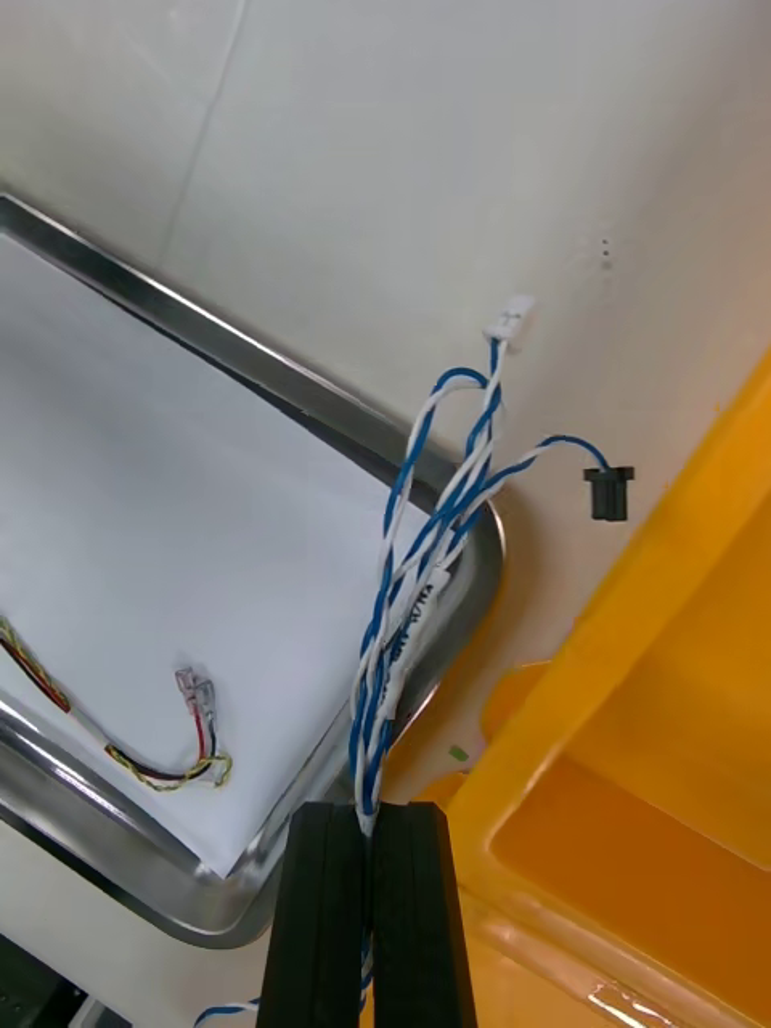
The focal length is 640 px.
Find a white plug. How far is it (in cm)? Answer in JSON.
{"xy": [509, 323], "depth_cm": 20.8}
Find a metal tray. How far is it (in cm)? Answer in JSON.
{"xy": [47, 794], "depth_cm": 29.7}
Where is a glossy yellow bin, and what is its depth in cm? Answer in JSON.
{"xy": [630, 800], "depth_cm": 23.8}
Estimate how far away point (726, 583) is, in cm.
21.4
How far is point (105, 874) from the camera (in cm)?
28.4
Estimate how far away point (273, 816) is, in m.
0.284
